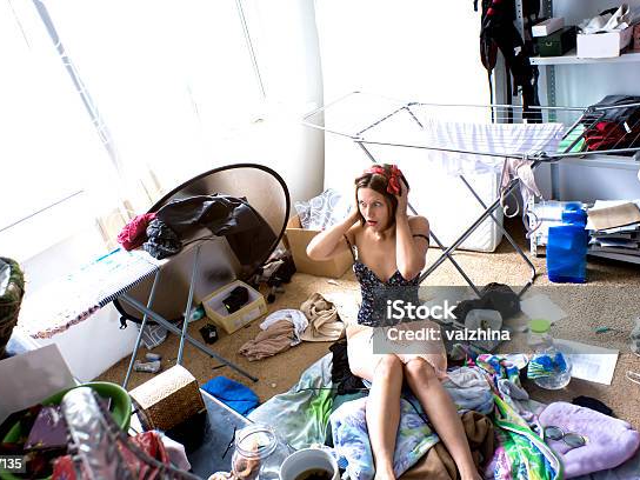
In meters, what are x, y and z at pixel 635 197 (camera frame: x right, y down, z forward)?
(1.57, -0.21, 2.81)

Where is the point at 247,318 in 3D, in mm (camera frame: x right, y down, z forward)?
(-362, 391, 2782)

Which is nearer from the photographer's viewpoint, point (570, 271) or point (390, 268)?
point (390, 268)

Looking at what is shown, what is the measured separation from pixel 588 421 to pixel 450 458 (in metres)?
0.52

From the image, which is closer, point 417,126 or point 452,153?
point 452,153

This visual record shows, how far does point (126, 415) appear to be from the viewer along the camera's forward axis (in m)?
0.80

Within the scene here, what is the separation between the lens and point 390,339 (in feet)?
6.48

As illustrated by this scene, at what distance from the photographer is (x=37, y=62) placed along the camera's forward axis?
2.21 m

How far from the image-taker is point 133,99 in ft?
8.16

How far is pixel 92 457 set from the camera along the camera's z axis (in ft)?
1.41

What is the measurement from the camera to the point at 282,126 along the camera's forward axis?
3314 mm

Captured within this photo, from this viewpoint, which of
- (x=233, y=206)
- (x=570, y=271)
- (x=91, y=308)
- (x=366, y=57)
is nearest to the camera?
(x=91, y=308)

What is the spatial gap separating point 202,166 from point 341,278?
0.95m

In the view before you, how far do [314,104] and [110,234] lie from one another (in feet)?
5.13

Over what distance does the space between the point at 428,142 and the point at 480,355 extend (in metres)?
1.00

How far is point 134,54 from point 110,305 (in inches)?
44.9

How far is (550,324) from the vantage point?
240 cm

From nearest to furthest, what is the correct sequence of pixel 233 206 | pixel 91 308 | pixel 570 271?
1. pixel 91 308
2. pixel 233 206
3. pixel 570 271

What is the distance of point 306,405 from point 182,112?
152 centimetres

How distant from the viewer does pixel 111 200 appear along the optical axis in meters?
2.51

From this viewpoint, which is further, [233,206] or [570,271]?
[570,271]

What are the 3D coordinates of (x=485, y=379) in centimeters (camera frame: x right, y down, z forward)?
(57, 48, 193)

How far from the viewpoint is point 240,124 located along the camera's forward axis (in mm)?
3032
